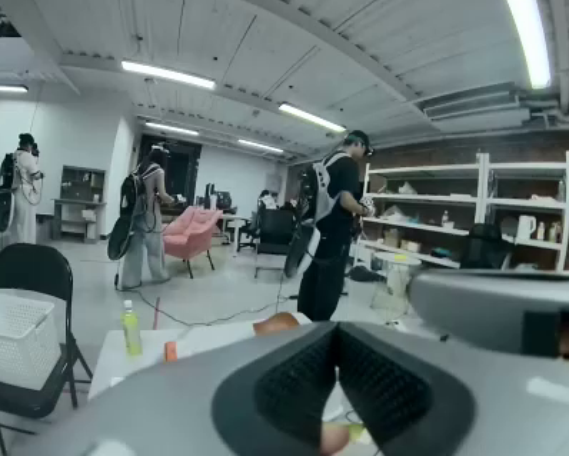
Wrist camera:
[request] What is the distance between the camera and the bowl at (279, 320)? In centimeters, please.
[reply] About 102.9 centimeters
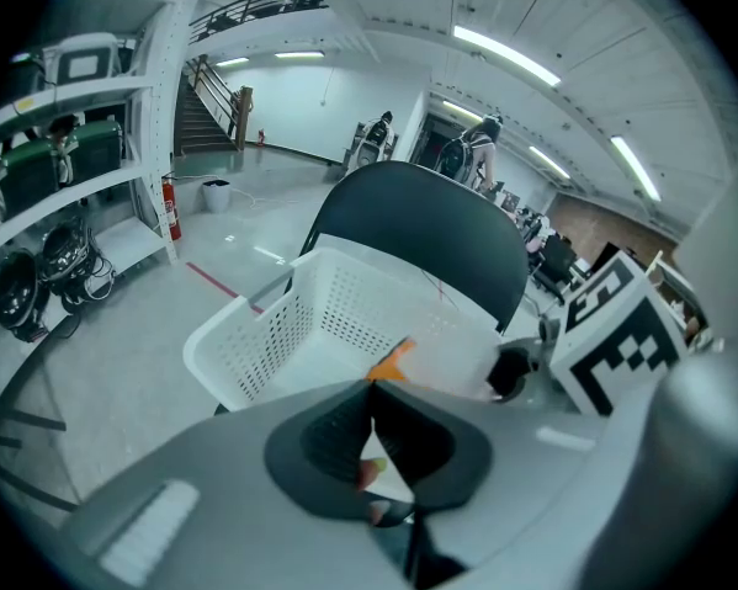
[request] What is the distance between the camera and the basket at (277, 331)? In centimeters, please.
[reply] About 26.0 centimeters
